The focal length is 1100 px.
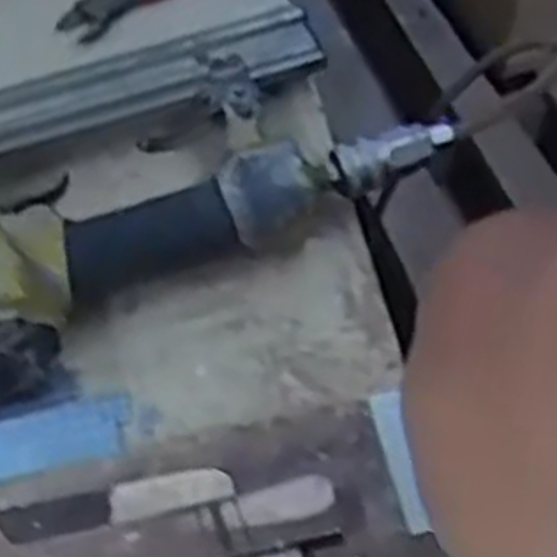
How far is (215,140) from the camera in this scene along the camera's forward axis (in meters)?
0.538

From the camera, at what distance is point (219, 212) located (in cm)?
50.3

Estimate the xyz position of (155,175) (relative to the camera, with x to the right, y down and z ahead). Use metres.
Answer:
(-0.061, -0.052, 0.552)

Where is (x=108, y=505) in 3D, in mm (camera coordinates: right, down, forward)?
(-72, 96, 462)

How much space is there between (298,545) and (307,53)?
0.837 feet

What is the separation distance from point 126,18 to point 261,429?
0.262 m

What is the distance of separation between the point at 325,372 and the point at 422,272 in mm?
761

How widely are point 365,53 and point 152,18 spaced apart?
790mm

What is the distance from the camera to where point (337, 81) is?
4.614ft

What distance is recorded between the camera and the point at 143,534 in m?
0.440

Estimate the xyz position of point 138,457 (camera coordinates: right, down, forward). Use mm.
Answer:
(-61, 78, 477)

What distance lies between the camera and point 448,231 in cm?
122.3

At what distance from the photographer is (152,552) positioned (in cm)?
43.7

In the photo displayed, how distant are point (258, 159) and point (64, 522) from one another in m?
0.180

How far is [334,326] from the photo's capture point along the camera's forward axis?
0.514 m

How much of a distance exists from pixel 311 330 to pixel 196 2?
0.208m

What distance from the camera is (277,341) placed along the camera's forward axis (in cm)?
51.0

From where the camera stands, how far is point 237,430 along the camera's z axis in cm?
48.0
